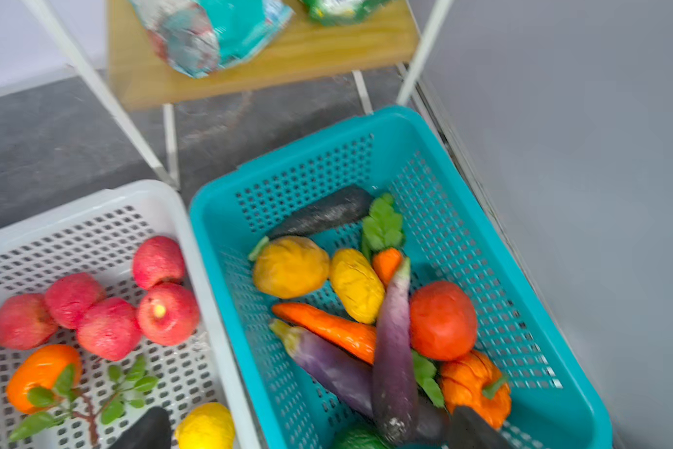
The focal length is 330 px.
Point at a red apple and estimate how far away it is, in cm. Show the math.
Location: (169, 310)
Edges: (141, 301), (195, 328)
Span in pixels = sqrt((195 - 141)^2 + (328 - 301)^2) = 60 px
Real span: about 6.1 cm
Distance from the camera = focal length * real span / span in pixels = 330 * 6.1 / 60 = 33.5 cm
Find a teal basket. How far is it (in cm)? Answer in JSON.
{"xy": [380, 152], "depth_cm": 38.7}
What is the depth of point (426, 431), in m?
0.319
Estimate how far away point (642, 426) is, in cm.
35.8
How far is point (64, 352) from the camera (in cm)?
33.1
